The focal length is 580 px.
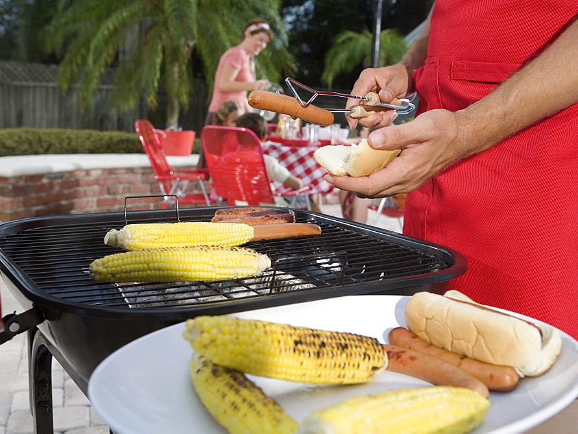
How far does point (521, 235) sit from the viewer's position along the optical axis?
165 cm

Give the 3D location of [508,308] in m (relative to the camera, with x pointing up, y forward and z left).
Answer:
(-0.27, 1.69, -0.64)

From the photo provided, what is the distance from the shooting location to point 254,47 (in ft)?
23.3

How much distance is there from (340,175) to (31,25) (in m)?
24.1

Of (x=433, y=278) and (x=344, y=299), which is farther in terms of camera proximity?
(x=433, y=278)

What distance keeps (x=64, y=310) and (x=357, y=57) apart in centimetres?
2181

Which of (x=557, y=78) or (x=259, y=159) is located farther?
(x=259, y=159)

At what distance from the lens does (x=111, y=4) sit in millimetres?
14154

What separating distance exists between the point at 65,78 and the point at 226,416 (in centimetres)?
1567

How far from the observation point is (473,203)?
1.71 metres

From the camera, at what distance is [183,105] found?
1609 centimetres

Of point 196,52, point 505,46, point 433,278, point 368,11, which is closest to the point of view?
point 433,278

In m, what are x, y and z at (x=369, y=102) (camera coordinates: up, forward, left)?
(0.33, 1.69, -0.23)

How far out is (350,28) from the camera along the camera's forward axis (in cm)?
2431

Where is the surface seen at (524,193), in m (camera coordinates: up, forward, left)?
(0.07, 1.64, -0.66)

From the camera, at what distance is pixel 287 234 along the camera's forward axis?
1.81 m

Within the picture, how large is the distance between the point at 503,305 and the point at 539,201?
32 cm

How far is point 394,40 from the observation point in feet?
72.0

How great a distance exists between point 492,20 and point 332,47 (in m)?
22.0

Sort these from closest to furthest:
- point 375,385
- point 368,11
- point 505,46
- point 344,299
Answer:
point 375,385 → point 344,299 → point 505,46 → point 368,11

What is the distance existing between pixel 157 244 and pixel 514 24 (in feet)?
3.90

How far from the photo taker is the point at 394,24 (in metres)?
26.3

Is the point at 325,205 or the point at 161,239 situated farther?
the point at 325,205
